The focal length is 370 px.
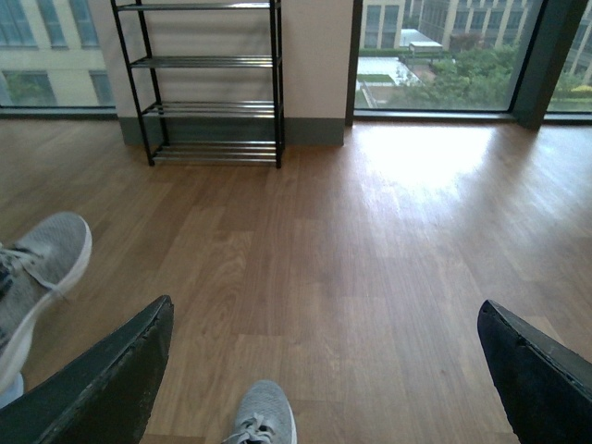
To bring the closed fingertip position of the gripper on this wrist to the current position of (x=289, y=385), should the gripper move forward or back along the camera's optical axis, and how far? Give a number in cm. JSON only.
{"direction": "forward", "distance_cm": 52.6}

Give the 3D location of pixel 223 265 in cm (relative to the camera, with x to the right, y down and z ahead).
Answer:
(-17.6, 9.3, 89.0)

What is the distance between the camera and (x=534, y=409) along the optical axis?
0.259ft

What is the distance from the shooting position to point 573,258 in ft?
2.996

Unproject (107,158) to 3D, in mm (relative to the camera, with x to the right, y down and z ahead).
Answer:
(-745, -268, 1447)

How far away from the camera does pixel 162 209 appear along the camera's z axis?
1111 mm

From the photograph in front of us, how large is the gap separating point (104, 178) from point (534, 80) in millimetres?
1902

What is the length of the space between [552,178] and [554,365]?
1.499 metres

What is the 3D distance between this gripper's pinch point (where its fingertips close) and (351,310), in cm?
69.3

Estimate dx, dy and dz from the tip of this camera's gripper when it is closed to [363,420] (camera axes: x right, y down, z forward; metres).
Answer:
(0.097, 0.283, 0.476)

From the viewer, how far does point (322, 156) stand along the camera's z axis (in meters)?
1.457

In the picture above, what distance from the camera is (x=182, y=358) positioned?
669mm

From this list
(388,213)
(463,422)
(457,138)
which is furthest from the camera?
(457,138)

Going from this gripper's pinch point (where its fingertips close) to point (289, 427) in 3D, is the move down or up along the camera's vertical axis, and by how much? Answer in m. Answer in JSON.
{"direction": "down", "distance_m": 0.246}

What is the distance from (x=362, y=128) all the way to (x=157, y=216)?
1080 mm

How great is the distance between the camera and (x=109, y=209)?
3.643ft

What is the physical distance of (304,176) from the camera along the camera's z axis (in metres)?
1.310

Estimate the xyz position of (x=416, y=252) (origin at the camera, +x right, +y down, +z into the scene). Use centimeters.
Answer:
(30.5, 6.7, 93.2)

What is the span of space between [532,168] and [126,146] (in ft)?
5.306

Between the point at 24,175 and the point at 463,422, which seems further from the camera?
the point at 24,175

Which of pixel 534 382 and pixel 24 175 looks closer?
pixel 534 382

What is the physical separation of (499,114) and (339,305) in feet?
5.332

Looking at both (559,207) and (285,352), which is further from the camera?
(559,207)

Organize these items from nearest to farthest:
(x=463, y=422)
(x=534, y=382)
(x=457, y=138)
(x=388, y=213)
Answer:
(x=534, y=382) < (x=463, y=422) < (x=388, y=213) < (x=457, y=138)

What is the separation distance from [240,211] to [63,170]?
2.467 ft

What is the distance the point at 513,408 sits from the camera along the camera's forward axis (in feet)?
0.279

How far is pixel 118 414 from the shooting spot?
74mm
